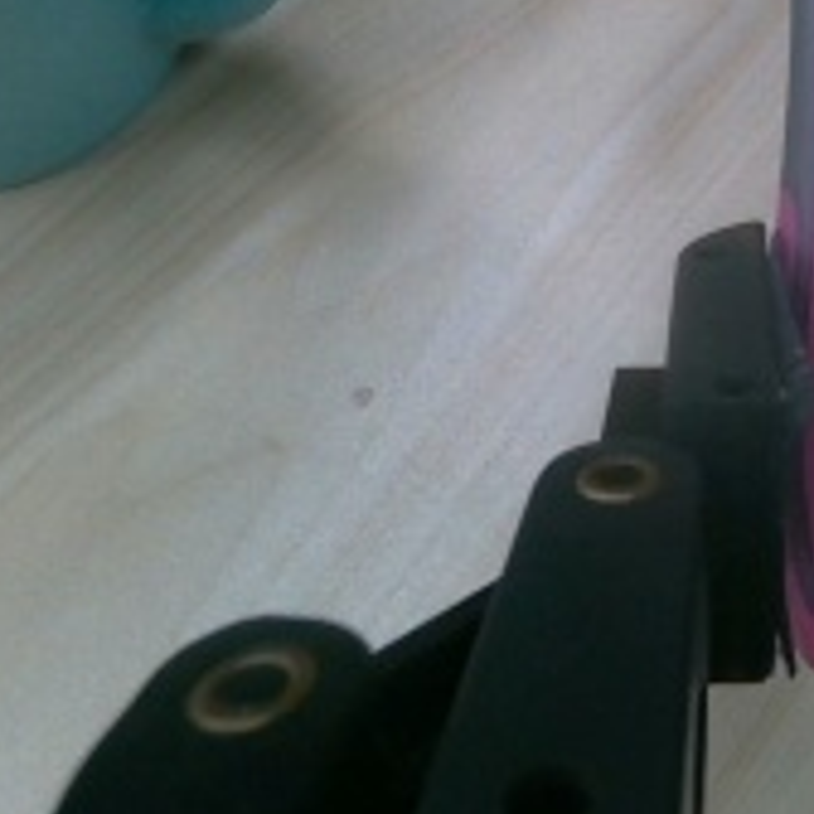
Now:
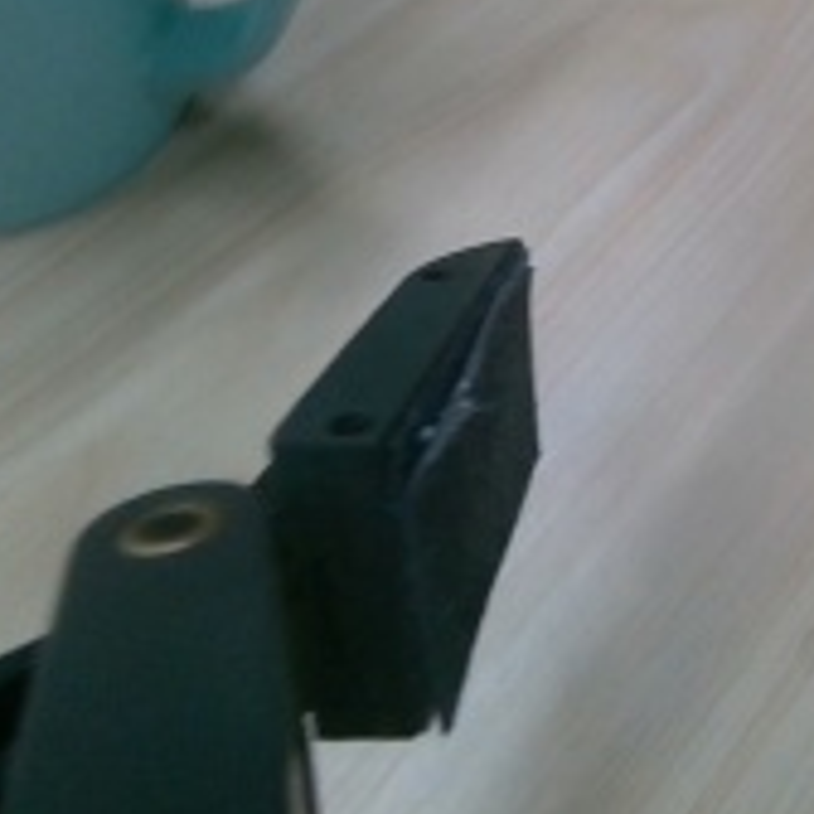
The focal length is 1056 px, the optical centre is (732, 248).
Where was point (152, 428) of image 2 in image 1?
[185, 391]
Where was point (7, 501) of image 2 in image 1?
[47, 468]
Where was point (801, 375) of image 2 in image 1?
out of view
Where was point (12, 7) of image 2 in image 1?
out of view
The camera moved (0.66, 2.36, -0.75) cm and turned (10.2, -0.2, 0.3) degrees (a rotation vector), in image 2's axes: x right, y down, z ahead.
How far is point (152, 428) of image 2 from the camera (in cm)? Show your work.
Same point in image 1: (185, 391)
Lens distortion: small
Without the rotation = (185, 391) rotated by (-10.2, 0.2, -0.3) degrees = (168, 592)
Disparity in y = 592 - 428 = 164 px
Pixels from centre = 592 - 248 = 344 px
Depth = (focal length × move down - pixels from centre × move ahead) / disparity = (1056 × 2.36 - 344 × (-0.75)) / 164 = (2492.16 - (-258)) / 164 = 2750.16 / 164 = 16.8 cm
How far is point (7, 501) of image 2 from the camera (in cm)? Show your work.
Same point in image 1: (47, 468)
Lens distortion: too large to triangulate
Depth by eye ≈ 16.1 cm
